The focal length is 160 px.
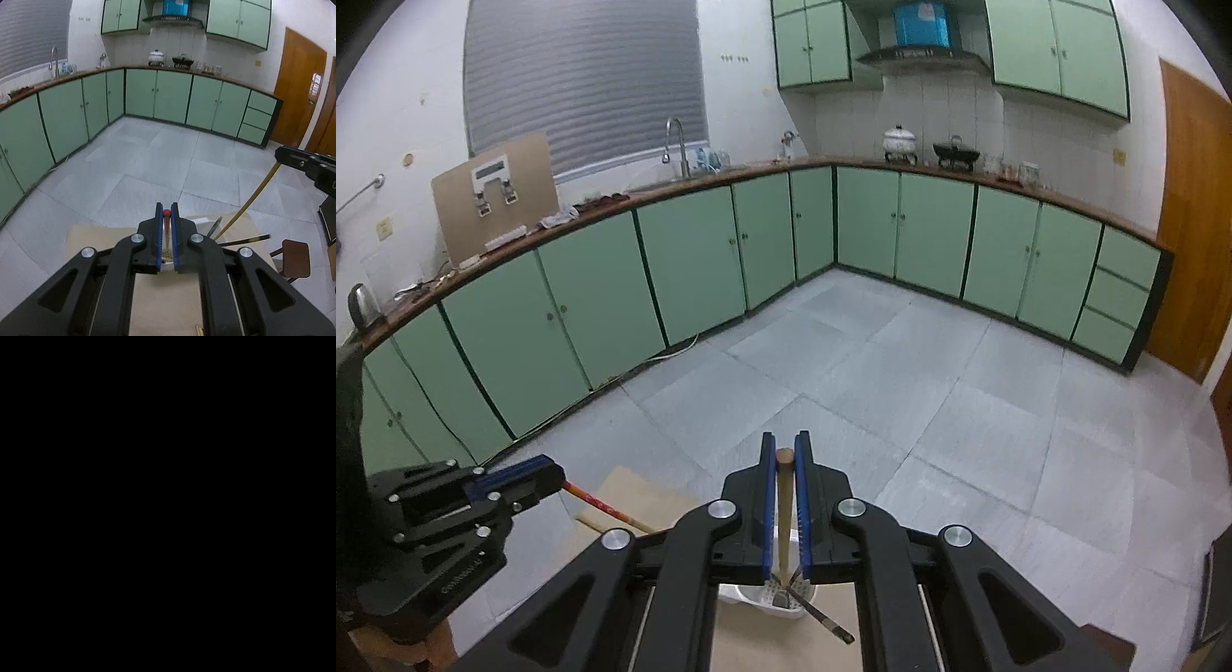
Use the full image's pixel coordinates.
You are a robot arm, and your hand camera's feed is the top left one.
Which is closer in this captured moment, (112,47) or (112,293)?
(112,293)

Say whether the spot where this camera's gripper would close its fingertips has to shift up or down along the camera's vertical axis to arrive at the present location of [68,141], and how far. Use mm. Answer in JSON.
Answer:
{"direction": "up", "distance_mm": 298}

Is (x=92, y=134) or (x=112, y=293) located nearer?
(x=112, y=293)

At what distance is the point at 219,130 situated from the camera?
2054 millimetres

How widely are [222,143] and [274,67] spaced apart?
1547 mm

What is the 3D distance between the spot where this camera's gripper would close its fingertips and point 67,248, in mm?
379

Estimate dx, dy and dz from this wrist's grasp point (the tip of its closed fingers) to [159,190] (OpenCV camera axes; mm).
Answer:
(-66, 137, 1103)

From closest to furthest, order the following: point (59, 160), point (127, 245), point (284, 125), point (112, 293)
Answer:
point (112, 293) → point (127, 245) → point (59, 160) → point (284, 125)

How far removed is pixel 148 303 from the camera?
10.21 inches

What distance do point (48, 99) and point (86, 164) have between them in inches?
27.90

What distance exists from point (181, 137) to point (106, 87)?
1.124m

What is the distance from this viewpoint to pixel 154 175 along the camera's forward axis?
4.463 ft

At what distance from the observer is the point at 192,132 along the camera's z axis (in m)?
2.075

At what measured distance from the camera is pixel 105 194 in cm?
112.8

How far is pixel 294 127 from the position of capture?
80.79 inches

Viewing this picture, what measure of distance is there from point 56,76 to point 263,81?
278.8cm

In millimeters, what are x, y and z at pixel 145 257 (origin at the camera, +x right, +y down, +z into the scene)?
(-11, 44, 70)

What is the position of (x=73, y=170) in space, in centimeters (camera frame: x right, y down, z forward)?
(-87.1, 1.5, 128.6)

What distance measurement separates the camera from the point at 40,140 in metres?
0.980

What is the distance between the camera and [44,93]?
86.6 cm

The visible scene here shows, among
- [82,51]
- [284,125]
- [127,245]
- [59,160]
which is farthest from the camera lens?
[284,125]

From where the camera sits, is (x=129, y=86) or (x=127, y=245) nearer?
(x=127, y=245)

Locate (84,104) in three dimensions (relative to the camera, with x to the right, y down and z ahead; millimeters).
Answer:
(-841, -645, 1362)

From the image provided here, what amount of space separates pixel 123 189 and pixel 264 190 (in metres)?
1.306

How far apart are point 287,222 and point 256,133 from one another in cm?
128.0

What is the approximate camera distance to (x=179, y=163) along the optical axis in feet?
5.017

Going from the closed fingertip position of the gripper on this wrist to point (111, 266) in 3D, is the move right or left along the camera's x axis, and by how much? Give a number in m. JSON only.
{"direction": "left", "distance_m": 0.024}
